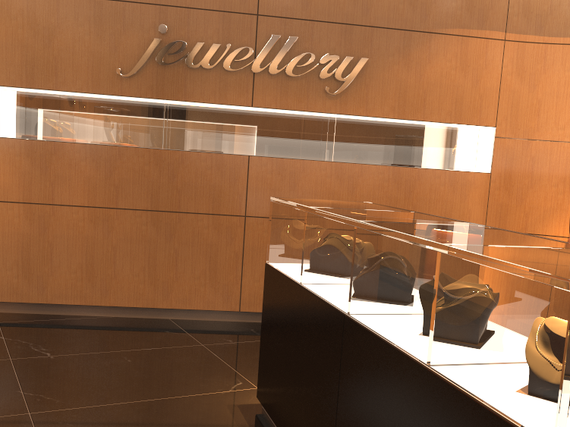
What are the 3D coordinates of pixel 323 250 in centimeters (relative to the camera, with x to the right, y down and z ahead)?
(17, 16, 291)

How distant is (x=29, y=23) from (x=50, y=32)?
0.17 meters

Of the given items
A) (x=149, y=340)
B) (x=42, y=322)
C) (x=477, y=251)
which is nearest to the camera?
(x=477, y=251)

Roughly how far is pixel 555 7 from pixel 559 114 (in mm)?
911

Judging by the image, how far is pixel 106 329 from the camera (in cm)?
535

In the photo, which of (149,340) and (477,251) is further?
(149,340)

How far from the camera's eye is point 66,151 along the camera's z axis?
219 inches

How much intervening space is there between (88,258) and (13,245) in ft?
1.97

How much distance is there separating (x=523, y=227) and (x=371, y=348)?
405 cm

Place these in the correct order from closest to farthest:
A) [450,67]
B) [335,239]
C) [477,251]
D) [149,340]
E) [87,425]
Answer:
[477,251], [335,239], [87,425], [149,340], [450,67]

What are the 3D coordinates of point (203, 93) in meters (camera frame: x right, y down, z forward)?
(-0.67, -0.99, 5.63)

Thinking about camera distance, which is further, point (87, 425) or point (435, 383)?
point (87, 425)

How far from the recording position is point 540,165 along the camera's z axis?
19.4 ft

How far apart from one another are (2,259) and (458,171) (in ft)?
12.9

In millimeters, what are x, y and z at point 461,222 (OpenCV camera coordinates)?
(751, 39, 2845)

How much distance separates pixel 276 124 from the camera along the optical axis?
572 centimetres

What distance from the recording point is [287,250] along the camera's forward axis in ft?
11.3

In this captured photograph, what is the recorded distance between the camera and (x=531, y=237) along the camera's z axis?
2.36 m

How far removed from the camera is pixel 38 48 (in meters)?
5.48

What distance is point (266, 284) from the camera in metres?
3.78

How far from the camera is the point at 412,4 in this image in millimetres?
5735

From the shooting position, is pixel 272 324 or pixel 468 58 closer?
pixel 272 324

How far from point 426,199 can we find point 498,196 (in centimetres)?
66
